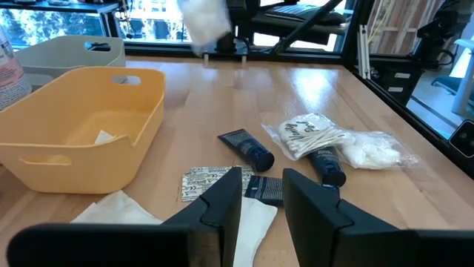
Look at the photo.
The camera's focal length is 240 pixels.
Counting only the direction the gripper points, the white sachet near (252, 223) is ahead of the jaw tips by 4.1 inches.
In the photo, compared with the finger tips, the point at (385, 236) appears lower.
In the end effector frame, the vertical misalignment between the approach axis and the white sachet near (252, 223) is 4.4 inches down.
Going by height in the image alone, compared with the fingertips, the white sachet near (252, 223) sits lower.
